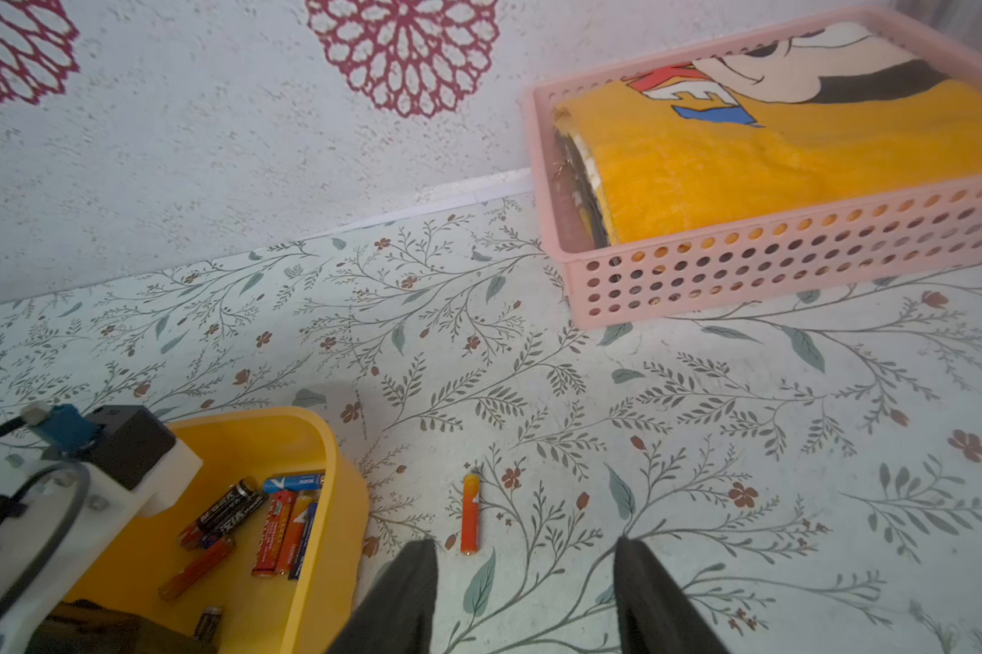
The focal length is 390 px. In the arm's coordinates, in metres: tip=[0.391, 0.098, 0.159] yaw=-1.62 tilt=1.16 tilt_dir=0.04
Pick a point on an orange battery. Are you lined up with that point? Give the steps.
Orange battery: at (472, 481)
Spot straight below the gripper: (581, 632)
Gap right in the image ≈ -0.063 m
Gap up in the image ≈ 0.074 m
Image right, in the arm's axes = (cos(yaw), sin(yaw)) = (cos(-1.62), sin(-1.62)) = (-0.049, -0.999)
Image up, in the arm's axes = (-sin(yaw), cos(yaw)) = (0.999, -0.049)
Move = gap right × image right + gap up × image up = -0.063 × (-0.049, -0.999) + 0.074 × (0.999, -0.049) = (0.077, 0.059) m
New position = tip + move = (0.391, 0.098) + (0.077, 0.059) = (0.468, 0.157) m
Distance to move = √(0.077² + 0.059²) = 0.097 m
Lined up (within 0.02 m)? 0.097 ≥ 0.02, so no
